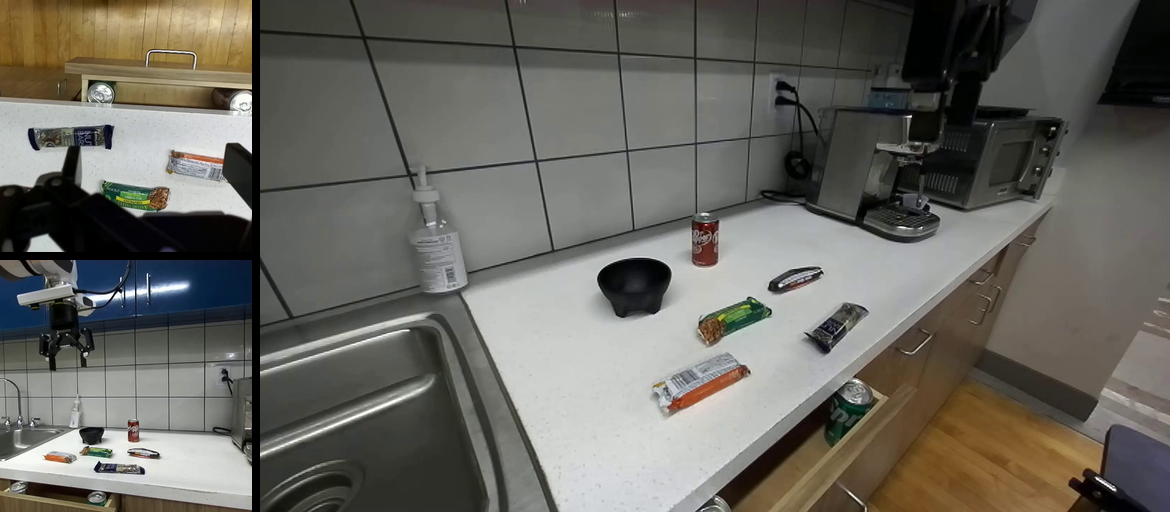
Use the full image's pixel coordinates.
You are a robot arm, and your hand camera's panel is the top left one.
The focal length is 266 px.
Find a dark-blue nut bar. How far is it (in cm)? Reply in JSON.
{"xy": [70, 137], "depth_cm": 49.2}
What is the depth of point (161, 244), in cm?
7.0
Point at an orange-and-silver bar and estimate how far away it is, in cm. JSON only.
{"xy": [196, 166], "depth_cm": 48.7}
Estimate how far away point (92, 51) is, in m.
1.284
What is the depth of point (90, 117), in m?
0.496
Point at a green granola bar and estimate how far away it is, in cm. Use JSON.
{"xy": [136, 195], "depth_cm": 51.6}
